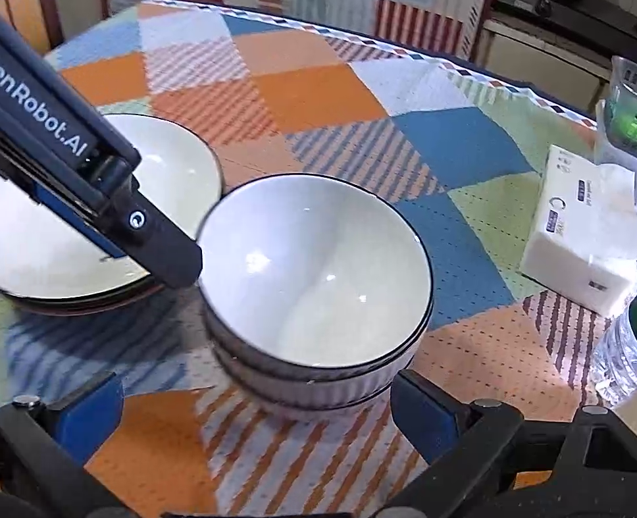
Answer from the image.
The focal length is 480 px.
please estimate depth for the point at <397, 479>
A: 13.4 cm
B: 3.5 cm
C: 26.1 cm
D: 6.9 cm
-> C
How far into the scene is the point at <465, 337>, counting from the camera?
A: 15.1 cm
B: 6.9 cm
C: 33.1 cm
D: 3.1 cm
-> C
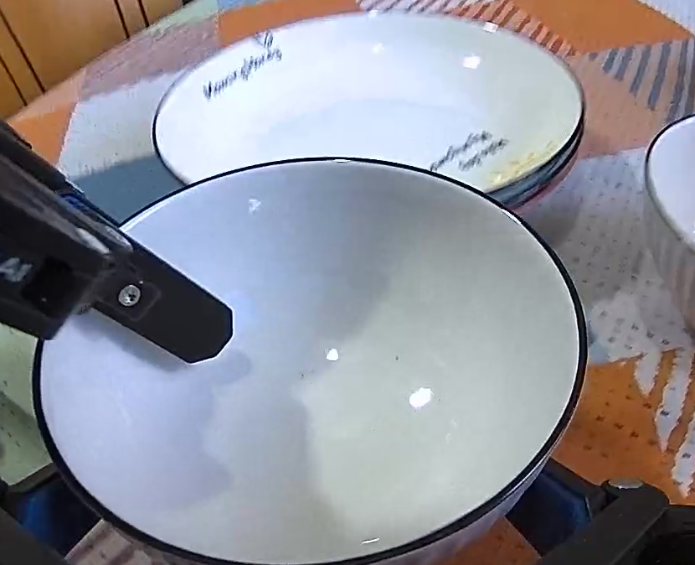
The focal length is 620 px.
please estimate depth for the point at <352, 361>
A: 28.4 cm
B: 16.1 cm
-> B
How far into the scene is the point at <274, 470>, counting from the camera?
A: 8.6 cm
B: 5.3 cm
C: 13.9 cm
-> C
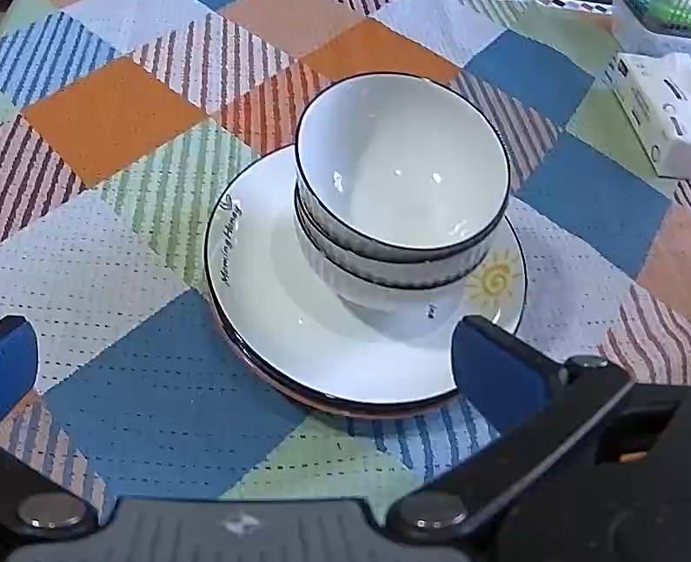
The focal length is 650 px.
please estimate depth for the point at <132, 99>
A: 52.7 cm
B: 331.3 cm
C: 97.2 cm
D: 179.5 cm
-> A
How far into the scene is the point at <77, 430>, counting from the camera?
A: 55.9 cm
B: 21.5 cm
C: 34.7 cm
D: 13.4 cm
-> C
